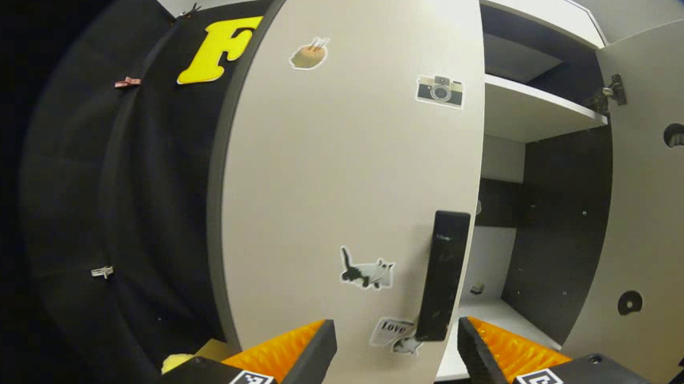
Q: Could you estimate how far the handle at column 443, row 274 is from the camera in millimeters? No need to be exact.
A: 190 millimeters.
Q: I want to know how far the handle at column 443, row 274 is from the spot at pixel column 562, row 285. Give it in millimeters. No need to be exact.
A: 331 millimeters.
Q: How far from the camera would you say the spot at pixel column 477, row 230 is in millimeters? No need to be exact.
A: 505 millimeters.
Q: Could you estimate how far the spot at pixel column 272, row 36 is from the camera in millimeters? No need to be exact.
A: 241 millimeters.
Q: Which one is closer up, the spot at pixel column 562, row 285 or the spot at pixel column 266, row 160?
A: The spot at pixel column 266, row 160.
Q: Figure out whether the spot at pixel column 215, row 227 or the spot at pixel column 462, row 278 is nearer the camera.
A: The spot at pixel column 462, row 278.
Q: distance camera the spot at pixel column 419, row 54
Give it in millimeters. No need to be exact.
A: 226 millimeters.
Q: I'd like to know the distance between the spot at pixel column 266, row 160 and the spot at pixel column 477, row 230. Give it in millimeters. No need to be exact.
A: 479 millimeters.
